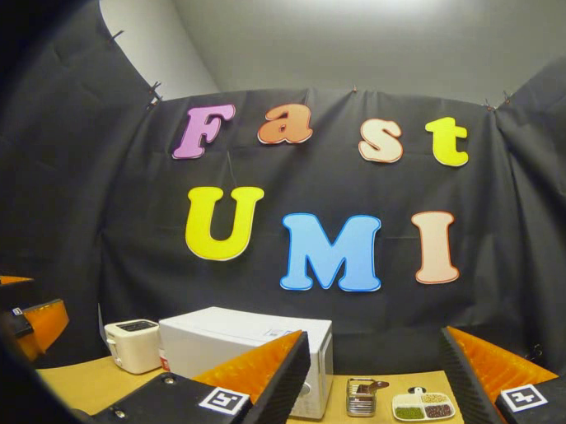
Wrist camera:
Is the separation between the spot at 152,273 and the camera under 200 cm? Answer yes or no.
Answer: Yes.
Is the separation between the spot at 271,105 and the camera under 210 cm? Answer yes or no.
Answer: Yes.
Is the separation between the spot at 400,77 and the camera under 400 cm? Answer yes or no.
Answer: Yes.
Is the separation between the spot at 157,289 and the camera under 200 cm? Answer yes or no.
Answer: Yes.
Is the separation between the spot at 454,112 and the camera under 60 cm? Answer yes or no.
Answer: No.
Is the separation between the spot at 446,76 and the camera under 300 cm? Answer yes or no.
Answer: Yes.
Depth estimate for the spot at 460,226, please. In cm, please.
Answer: 81.0 cm.
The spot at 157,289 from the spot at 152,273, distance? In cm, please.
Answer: 7.5 cm.
